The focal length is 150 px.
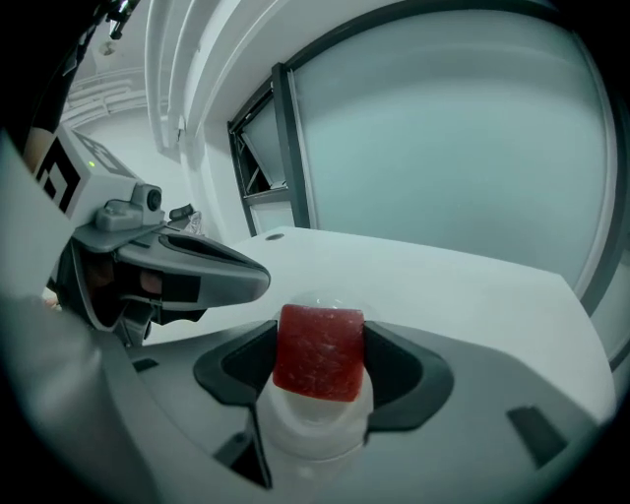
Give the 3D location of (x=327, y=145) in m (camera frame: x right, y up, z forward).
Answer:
(0.056, 0.604, 0.745)

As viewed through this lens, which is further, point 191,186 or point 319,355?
point 191,186

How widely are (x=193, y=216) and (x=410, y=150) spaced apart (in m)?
2.289

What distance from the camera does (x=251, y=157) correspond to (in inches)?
56.84

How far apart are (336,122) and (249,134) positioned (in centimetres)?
111.3

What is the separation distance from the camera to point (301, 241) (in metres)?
0.456

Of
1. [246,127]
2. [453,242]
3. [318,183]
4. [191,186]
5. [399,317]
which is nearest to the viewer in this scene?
[399,317]

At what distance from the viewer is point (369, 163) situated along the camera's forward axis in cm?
64.7

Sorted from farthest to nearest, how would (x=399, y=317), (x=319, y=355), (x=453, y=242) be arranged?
(x=453, y=242) > (x=399, y=317) > (x=319, y=355)

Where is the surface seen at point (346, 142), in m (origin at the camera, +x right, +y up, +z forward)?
(0.153, 0.566, 0.668)

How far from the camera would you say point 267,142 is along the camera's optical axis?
3.873ft

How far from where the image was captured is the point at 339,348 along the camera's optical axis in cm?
8.4

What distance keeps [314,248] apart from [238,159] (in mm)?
1619

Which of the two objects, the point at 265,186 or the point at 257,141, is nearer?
the point at 257,141

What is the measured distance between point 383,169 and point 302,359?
769 mm

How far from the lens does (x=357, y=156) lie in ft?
2.190

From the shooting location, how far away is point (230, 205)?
1483mm

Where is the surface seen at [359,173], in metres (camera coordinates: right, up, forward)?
(0.218, 0.399, 0.704)

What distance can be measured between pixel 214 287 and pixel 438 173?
75.5 cm

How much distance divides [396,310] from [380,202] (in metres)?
0.641

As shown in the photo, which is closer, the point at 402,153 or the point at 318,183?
the point at 402,153

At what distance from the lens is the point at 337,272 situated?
288 millimetres

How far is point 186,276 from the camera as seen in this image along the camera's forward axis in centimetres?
6.9
